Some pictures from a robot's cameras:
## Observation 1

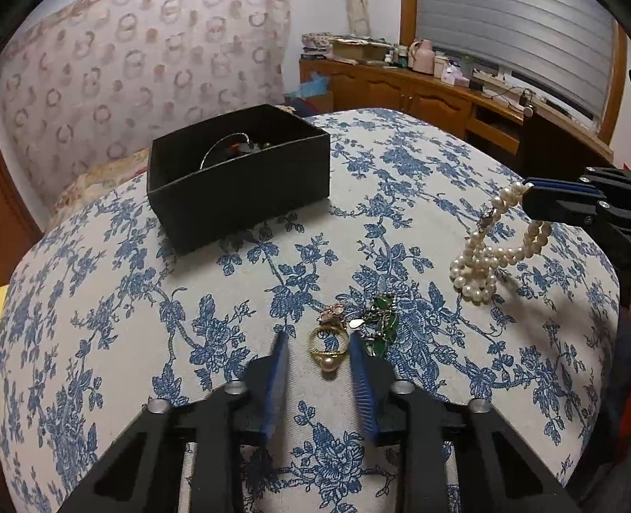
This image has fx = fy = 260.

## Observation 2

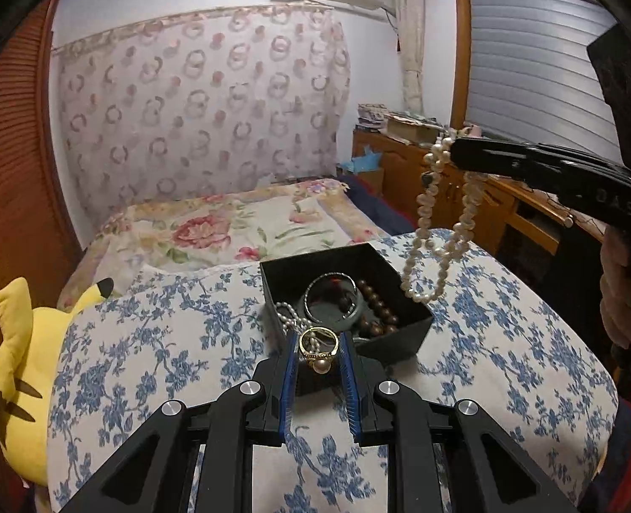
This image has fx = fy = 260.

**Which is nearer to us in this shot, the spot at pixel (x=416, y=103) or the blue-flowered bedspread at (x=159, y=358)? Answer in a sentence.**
The blue-flowered bedspread at (x=159, y=358) is nearer.

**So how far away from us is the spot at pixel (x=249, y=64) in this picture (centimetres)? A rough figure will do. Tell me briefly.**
Maybe 150 cm.

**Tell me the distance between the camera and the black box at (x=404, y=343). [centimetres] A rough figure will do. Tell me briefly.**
About 21 cm.

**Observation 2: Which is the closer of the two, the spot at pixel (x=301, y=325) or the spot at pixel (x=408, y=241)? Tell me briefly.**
Should be the spot at pixel (x=301, y=325).

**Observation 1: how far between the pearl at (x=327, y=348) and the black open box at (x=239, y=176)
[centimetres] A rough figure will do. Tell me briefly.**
Roughly 12 cm in a straight line.

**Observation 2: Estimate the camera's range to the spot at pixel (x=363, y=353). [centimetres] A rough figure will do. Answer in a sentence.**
The spot at pixel (x=363, y=353) sits about 19 cm away.

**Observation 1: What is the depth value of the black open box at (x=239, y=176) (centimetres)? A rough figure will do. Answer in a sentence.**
I'd estimate 16 cm.

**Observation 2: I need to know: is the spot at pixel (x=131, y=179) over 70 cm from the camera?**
yes

